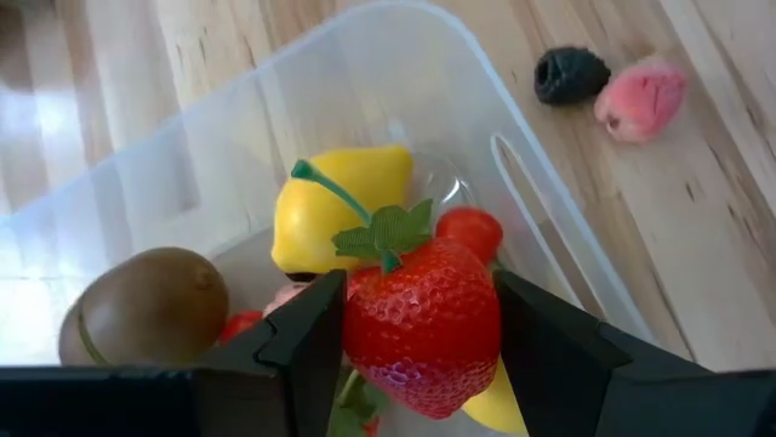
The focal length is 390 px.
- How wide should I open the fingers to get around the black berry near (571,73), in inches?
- Around 1.1 in across.
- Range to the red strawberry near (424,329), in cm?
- Roughly 8.2 cm from the viewpoint.
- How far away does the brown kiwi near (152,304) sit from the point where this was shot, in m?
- The depth is 0.134 m.
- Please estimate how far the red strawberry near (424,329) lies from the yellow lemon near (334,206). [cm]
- My estimate is 5.8 cm.
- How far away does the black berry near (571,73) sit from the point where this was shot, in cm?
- Close to 14.3 cm.
